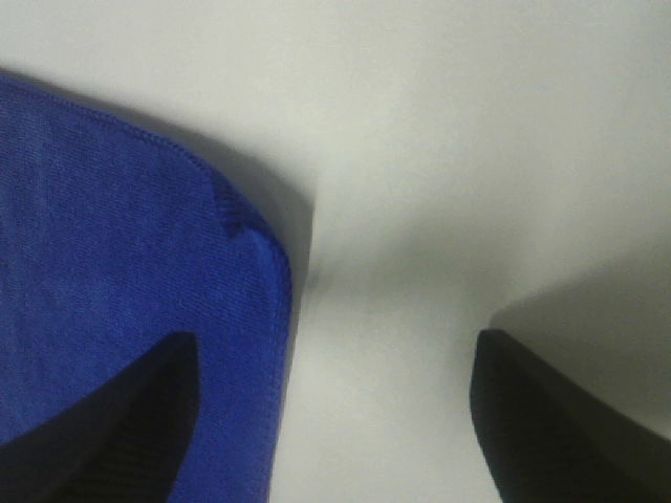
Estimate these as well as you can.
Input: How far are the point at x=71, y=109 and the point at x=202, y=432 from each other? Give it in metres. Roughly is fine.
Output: approximately 0.12 meters
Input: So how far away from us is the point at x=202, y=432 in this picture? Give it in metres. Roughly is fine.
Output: approximately 0.19 meters
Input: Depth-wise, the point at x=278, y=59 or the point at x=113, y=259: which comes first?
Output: the point at x=278, y=59
